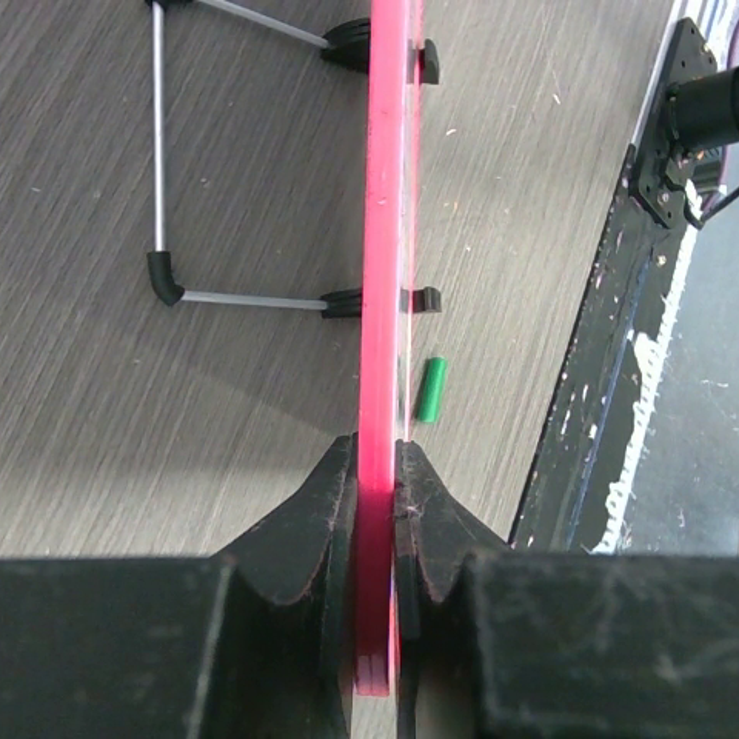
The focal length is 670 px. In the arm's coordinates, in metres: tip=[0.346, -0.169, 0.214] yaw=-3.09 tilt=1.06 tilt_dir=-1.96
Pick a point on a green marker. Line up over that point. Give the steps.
Green marker: pixel (434, 368)
Going straight down, the gripper lands at: (117, 424)
Gap right in the image ≈ 0.194 m
Gap up in the image ≈ 0.031 m
Image right, in the arm's axes = (cos(yaw), sin(yaw)) = (cos(-3.09), sin(-3.09)) = (-0.999, -0.052)
Image up, in the arm's axes = (-sin(yaw), cos(yaw)) = (0.052, -0.999)
Move = gap right · image right + gap up · image up = 0.194 · (-0.999, -0.052) + 0.031 · (0.052, -0.999) = (-0.192, -0.041) m
New position = tip + move = (0.346, -0.169) + (-0.192, -0.041) = (0.154, -0.210) m
Length of the move = √((-0.192)² + (-0.041)²) = 0.196 m
Lined up to begin with (within 0.02 m)? 0.196 ≥ 0.02, so no
